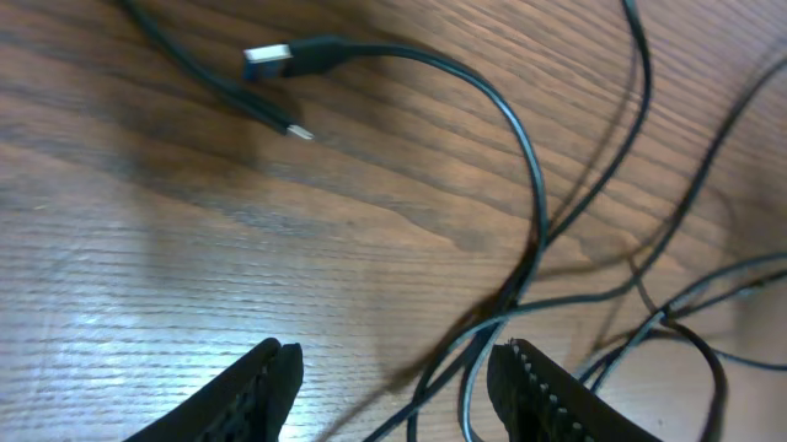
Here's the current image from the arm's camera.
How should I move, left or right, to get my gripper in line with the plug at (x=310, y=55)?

I'd say left.

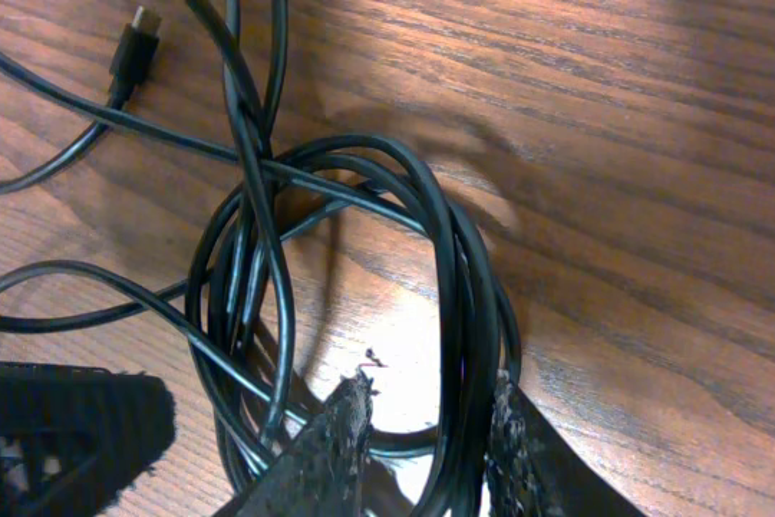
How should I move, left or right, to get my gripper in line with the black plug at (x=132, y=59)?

I'd say left.

